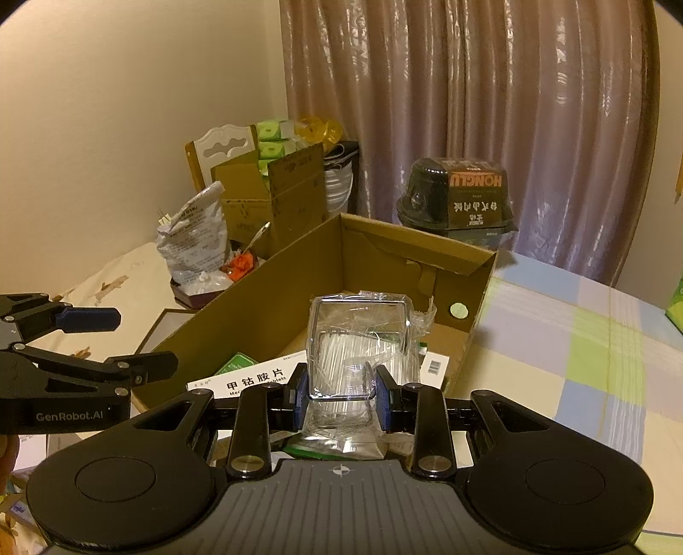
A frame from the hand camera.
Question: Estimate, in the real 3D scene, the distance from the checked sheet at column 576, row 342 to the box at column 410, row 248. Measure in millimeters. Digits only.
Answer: 289

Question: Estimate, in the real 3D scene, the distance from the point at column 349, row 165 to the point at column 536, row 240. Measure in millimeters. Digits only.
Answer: 948

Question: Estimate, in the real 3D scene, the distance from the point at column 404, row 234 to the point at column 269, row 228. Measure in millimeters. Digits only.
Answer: 779

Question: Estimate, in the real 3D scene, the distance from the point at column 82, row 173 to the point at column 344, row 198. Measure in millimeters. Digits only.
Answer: 1234

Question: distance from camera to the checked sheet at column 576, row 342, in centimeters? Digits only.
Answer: 36.9

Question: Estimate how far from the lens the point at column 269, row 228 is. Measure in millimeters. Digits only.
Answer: 1063

